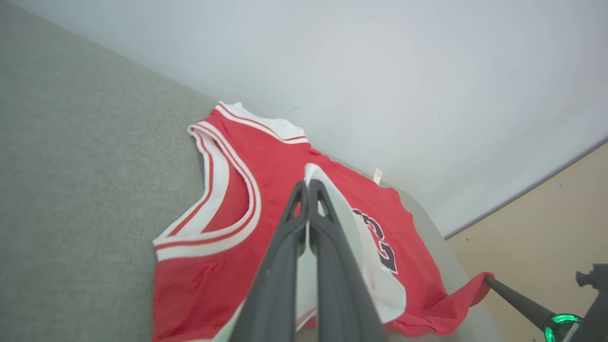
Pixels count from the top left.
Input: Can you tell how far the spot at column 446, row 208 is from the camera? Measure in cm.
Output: About 101 cm.
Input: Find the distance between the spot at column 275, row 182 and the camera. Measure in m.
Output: Looks like 0.29 m.
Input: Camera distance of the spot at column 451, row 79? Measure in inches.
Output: Estimated at 22 in.
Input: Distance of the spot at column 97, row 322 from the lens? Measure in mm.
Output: 118 mm from the camera.
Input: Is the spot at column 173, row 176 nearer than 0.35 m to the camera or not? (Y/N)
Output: Y
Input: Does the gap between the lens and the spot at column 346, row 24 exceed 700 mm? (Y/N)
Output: N
